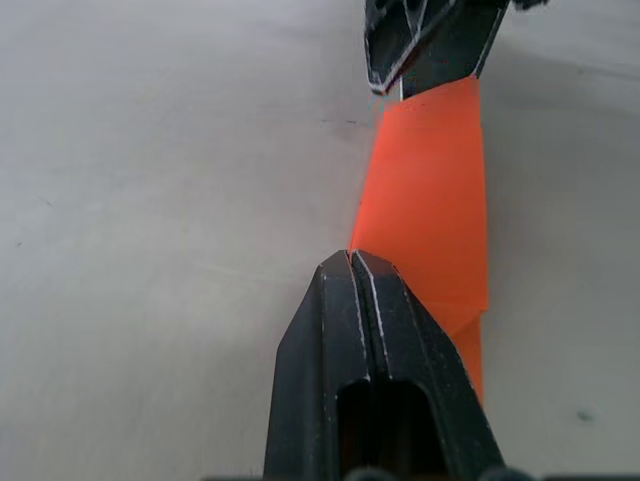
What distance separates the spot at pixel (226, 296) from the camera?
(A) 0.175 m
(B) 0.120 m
(B)
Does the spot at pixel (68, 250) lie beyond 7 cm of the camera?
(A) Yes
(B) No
(A)
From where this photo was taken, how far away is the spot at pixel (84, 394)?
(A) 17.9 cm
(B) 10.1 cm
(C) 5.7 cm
(B)
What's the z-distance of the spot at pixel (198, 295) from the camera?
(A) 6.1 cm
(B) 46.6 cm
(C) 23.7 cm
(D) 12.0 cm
(D)
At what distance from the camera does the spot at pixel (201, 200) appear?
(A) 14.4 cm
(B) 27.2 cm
(A)
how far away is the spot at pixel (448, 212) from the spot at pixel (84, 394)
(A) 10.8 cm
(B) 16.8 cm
(A)
